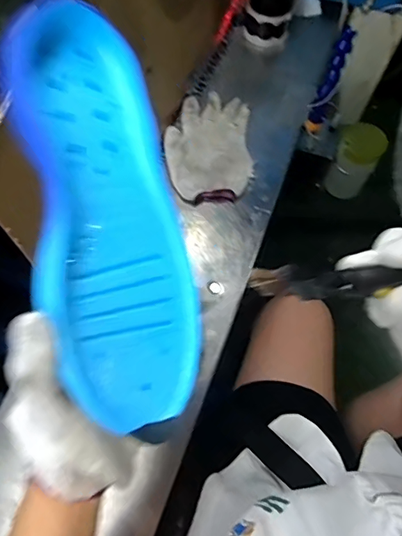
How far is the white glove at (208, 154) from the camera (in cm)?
72.4
